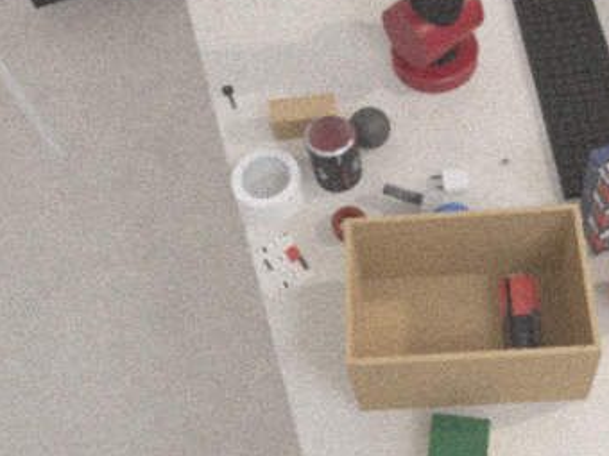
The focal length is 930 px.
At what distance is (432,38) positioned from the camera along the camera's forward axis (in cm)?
137.9

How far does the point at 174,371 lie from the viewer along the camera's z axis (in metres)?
2.254

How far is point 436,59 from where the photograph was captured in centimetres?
145.7

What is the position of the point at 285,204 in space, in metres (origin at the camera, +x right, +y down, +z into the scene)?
(-0.027, -0.035, 1.387)

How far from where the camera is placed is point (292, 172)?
1398 mm

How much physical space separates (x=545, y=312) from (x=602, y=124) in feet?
1.067

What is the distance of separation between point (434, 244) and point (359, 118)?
26.6 centimetres

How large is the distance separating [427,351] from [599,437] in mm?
250

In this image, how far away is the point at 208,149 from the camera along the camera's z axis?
8.397ft

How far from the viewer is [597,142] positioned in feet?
4.533

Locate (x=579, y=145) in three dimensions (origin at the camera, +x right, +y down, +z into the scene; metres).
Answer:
(0.415, -0.124, 1.380)

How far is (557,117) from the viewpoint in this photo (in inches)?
55.54

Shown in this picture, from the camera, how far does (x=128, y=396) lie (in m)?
2.242

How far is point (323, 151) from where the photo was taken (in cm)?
133.3

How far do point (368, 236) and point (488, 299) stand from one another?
20.7 centimetres

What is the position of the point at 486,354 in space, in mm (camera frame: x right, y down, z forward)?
(213, 149, 1084)
